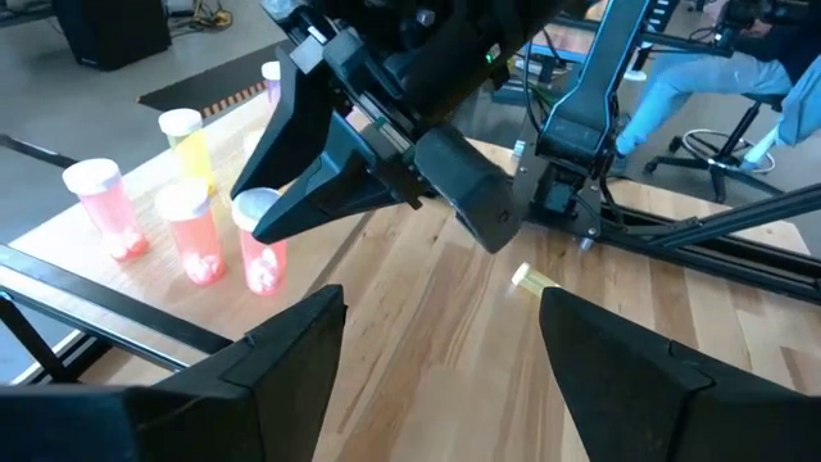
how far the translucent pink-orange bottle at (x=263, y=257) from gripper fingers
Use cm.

16cm

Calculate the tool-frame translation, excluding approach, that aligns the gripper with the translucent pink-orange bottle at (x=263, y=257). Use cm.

10cm to the left / 4cm down

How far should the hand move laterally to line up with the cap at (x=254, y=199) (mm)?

91mm to the left

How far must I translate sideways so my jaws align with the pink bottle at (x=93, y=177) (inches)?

8in to the left

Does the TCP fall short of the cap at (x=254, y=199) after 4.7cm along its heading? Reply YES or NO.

YES

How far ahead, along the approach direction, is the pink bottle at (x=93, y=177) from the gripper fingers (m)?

0.14m

